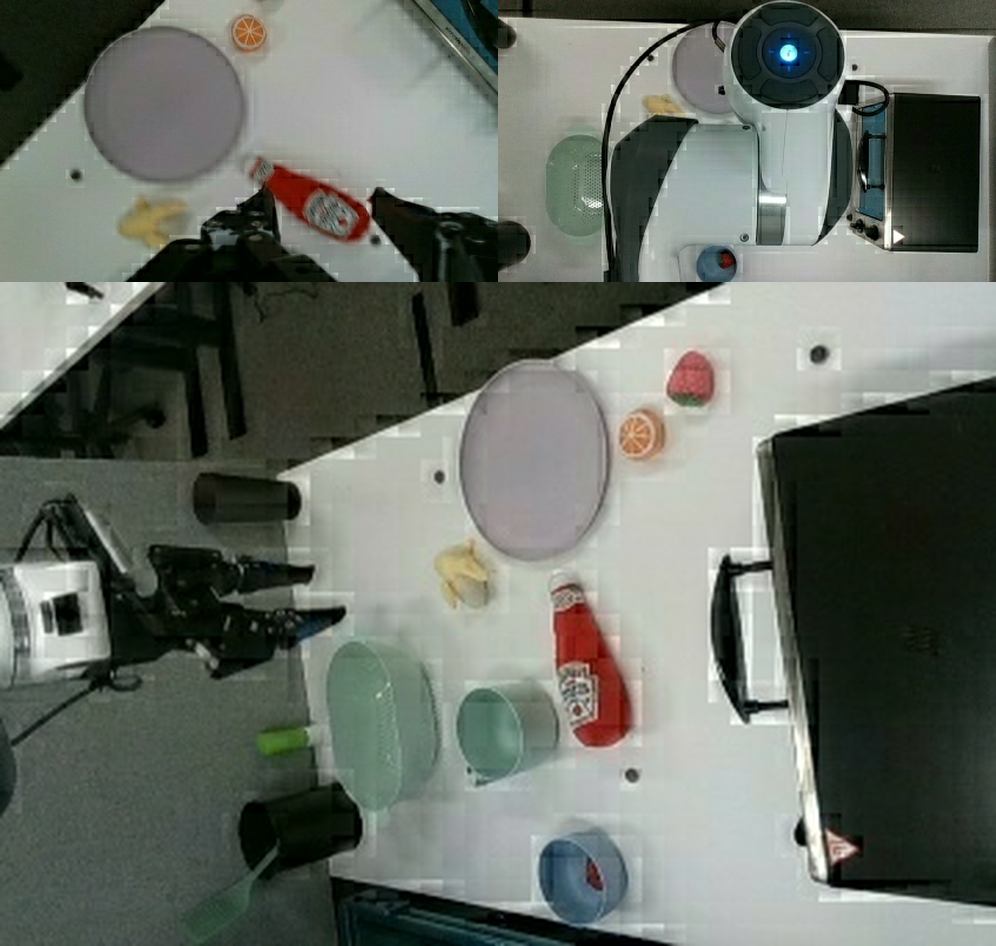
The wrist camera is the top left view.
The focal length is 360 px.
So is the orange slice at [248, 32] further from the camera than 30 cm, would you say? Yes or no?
Yes.
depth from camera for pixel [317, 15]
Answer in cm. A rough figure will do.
57 cm.
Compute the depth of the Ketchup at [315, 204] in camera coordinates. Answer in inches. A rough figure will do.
20 in.
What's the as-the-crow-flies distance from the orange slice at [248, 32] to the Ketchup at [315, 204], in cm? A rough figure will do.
28 cm.
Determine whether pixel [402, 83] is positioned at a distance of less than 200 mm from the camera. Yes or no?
No.
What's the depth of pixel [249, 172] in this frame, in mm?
572 mm.
